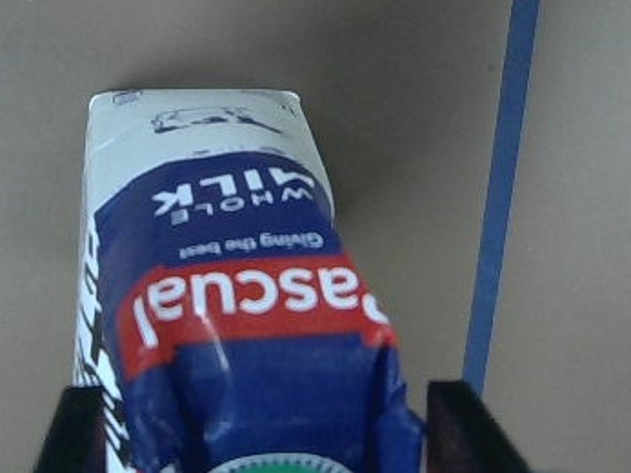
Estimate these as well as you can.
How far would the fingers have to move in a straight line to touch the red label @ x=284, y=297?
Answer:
about 3.0 cm
